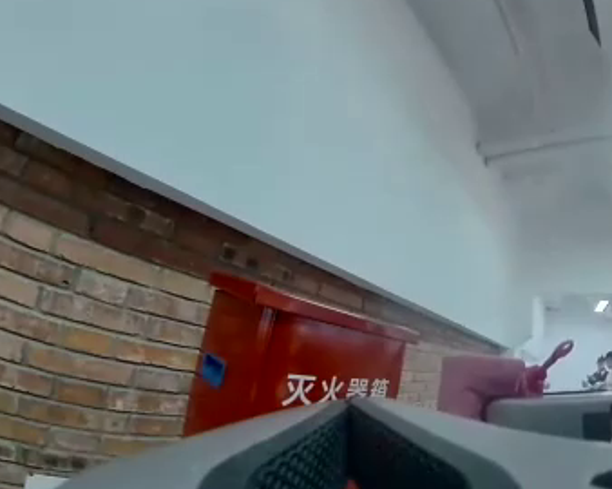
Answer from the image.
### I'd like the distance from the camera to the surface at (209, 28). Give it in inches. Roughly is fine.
23 inches

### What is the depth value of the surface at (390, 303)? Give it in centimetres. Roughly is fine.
118 centimetres

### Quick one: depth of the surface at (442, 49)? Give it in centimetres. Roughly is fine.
163 centimetres

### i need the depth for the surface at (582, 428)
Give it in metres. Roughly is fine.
0.08 metres

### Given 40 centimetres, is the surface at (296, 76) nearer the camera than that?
no

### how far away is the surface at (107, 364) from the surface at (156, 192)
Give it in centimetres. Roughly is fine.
41 centimetres

